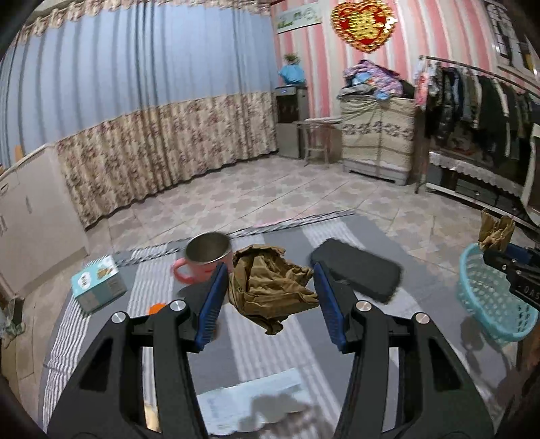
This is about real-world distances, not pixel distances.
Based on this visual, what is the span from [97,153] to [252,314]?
221.5cm

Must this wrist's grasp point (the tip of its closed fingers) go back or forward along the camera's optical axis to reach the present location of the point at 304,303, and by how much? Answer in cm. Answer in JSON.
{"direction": "back", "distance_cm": 3.4}

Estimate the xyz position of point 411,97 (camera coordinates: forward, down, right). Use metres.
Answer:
(1.423, -1.138, 1.371)

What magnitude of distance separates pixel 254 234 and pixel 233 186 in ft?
5.463

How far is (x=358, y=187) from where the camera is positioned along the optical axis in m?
1.778

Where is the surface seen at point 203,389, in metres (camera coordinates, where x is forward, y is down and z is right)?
(0.165, 0.196, -0.074)

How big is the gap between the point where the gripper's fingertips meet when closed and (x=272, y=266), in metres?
0.025

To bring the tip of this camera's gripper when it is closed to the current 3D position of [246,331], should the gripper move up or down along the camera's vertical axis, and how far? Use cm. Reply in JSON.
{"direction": "down", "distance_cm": 11.6}

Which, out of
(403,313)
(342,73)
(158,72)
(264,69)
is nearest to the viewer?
(403,313)

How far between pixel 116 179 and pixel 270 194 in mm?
1572

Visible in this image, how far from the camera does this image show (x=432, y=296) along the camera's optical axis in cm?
23.4

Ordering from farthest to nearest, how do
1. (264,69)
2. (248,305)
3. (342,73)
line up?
(264,69)
(342,73)
(248,305)

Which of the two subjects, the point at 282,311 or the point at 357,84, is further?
the point at 357,84

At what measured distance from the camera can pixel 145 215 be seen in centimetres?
165.4

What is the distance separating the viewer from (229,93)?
225.9 cm

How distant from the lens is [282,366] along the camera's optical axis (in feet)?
0.633

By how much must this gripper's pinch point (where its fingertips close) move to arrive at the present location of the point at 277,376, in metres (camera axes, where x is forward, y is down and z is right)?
(0.041, 0.134, 0.009)

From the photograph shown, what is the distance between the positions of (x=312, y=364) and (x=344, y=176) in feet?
6.833

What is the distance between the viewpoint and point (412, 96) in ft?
4.651

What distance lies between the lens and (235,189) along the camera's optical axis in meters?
1.963

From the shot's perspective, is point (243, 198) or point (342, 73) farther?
point (342, 73)

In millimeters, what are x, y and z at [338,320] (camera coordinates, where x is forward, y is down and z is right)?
(66, 38, 25)

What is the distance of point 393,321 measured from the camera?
0.062 metres

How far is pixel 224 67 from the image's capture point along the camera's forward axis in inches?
80.83

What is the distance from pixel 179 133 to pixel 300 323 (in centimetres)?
231.8

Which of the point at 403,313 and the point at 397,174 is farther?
the point at 397,174

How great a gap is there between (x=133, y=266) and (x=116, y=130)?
1.906 meters
